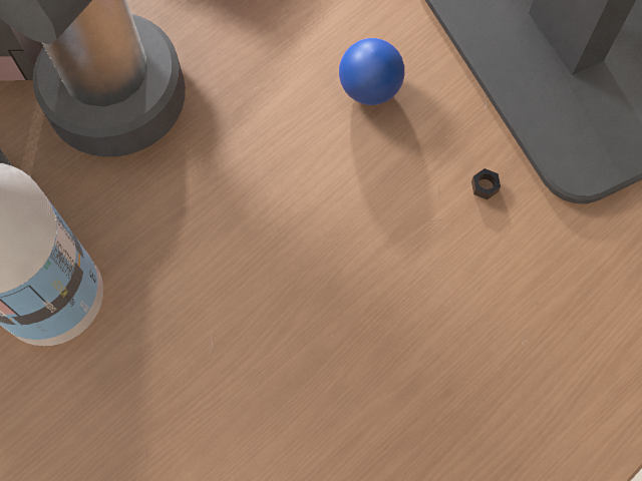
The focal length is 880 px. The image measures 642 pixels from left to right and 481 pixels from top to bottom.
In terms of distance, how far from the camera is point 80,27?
47.0 cm

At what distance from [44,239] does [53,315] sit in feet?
0.231

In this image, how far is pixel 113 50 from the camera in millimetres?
502

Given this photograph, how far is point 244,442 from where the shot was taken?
50.4cm

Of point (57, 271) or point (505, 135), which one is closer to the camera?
point (57, 271)

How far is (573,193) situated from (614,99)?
75mm

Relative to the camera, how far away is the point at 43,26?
43.4 centimetres

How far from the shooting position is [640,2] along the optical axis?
600 mm

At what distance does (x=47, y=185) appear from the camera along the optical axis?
0.564 meters

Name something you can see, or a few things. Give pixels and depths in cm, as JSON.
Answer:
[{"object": "ball", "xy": [371, 71], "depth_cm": 54.7}, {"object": "nut", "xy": [490, 177], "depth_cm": 56.0}]

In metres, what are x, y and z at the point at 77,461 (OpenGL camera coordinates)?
(-0.139, -0.126, -0.501)

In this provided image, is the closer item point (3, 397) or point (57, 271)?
point (57, 271)

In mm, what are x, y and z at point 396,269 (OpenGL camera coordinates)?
(47, -18, -542)

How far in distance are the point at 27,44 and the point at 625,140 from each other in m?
0.390

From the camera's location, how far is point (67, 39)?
0.478 meters

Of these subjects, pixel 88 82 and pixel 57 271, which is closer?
pixel 57 271

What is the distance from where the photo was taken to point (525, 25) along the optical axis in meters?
0.594

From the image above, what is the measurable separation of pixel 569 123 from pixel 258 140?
20.2 centimetres
